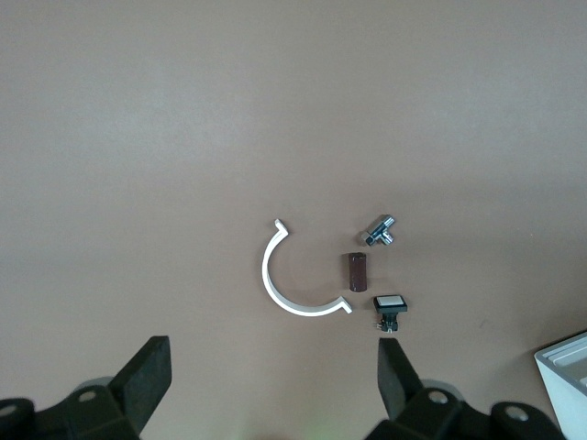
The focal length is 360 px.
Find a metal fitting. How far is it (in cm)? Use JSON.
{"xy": [378, 233], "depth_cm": 57.9}
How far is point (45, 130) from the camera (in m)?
0.56
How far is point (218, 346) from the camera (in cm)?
63.4
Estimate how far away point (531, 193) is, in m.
0.59
